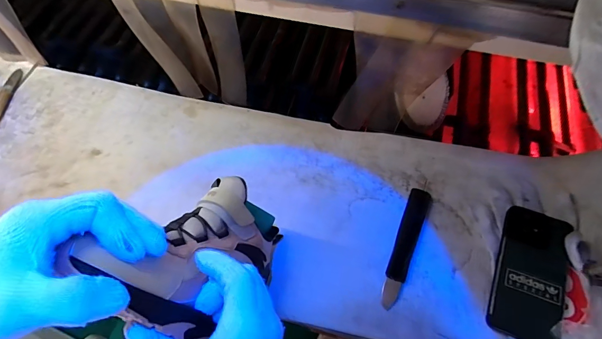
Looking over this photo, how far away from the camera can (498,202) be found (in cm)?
48.3

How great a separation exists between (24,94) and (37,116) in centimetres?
6.1

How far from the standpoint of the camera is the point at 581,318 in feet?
1.327

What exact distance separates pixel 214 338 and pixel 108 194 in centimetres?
14.0

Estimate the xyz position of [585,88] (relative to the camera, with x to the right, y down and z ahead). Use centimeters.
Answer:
(19.9, -5.7, 24.1)

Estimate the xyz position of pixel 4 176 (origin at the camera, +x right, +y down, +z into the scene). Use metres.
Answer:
(-0.463, 0.011, 0.543)

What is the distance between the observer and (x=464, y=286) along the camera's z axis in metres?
0.443

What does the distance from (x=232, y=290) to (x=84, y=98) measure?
0.510 metres

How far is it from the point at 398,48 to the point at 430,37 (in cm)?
3.9

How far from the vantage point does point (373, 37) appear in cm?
39.9

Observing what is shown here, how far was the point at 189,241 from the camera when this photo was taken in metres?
0.336

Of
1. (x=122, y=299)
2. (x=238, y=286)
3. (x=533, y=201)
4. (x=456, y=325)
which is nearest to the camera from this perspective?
(x=122, y=299)

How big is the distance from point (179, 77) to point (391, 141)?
1.171 ft

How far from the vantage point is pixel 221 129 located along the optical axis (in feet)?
1.869

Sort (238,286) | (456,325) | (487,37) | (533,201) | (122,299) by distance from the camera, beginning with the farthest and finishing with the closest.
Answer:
(533,201) > (456,325) > (487,37) > (238,286) > (122,299)

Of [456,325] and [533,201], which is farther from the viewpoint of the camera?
[533,201]

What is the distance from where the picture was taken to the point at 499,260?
446 mm

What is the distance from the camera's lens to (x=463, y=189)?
50.3 cm

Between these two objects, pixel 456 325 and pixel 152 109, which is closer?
pixel 456 325

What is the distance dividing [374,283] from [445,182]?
185mm

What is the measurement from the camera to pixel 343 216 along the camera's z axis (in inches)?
19.33

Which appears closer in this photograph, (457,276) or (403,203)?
(457,276)

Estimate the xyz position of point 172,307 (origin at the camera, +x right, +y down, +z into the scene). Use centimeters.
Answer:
(-11.3, 12.1, 30.6)
